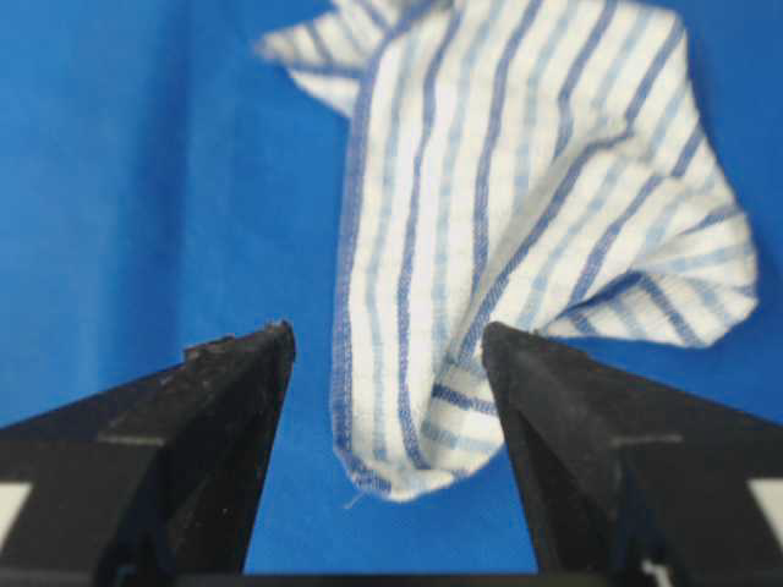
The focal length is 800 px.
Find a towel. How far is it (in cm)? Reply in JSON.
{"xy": [416, 417], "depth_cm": 27.6}
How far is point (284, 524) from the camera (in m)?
0.265
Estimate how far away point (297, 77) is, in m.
0.327
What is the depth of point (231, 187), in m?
0.310
